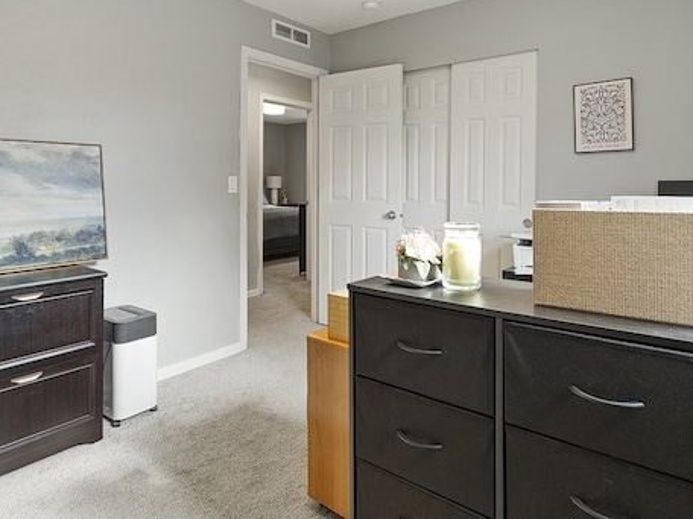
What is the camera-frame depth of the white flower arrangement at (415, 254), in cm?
148.9
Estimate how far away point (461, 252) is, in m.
1.455
